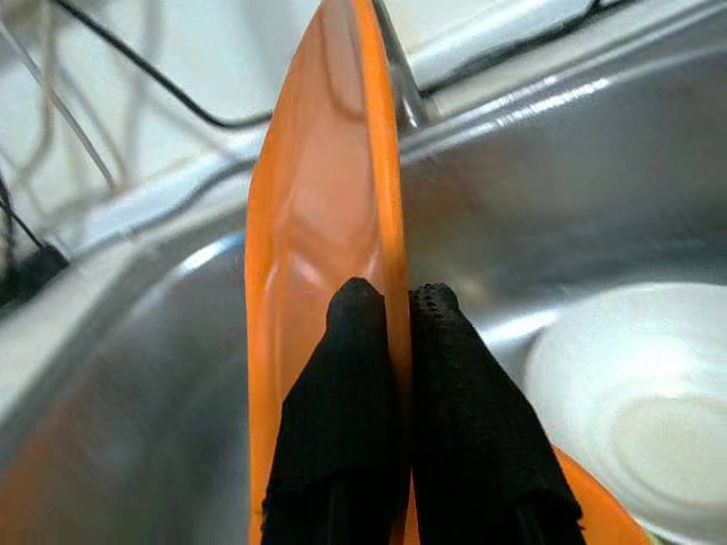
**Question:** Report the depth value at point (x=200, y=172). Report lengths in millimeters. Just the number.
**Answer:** 438

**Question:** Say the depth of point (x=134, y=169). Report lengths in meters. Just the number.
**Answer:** 0.45

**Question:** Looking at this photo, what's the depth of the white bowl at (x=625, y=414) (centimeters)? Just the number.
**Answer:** 27

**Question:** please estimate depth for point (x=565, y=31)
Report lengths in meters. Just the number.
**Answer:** 0.34

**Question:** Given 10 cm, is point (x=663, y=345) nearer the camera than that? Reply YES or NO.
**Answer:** NO

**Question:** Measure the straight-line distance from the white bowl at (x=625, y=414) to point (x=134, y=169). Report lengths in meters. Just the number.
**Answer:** 0.47

